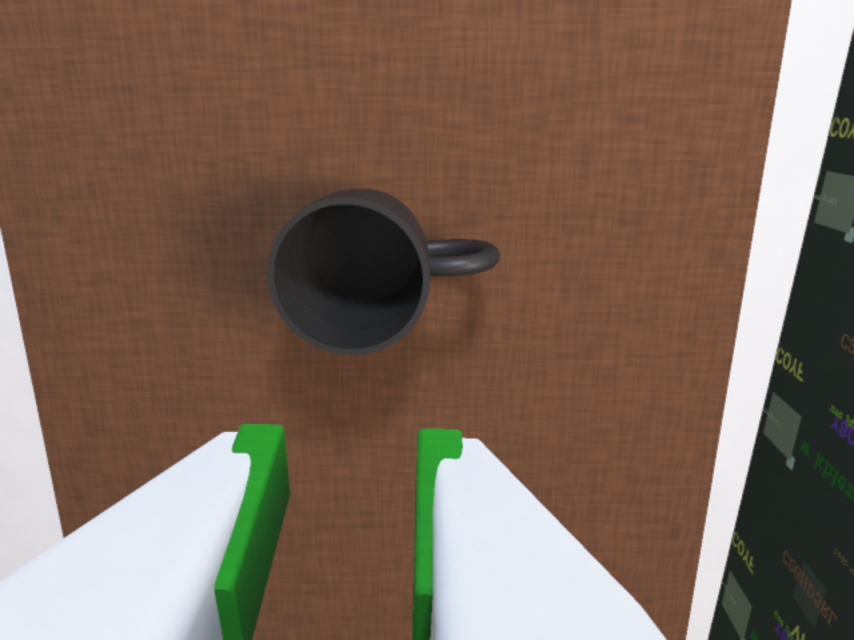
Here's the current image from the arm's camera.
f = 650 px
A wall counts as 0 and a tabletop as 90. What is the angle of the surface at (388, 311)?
5 degrees
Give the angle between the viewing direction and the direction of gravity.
19 degrees
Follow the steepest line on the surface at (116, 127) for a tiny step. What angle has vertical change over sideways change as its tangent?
0 degrees
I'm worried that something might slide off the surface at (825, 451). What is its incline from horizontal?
90 degrees
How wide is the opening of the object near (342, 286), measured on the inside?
7.1 centimetres
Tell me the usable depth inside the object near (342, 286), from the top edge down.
6.8 centimetres
